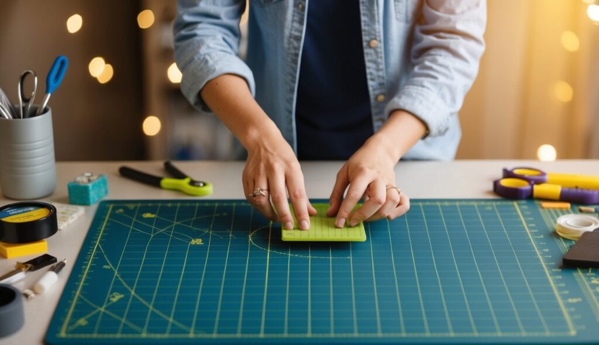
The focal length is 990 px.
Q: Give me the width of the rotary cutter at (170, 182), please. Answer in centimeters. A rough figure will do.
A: approximately 4 cm
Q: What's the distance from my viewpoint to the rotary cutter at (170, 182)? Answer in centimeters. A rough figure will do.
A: approximately 160 cm
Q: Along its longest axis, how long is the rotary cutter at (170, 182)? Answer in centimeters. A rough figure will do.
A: approximately 16 cm
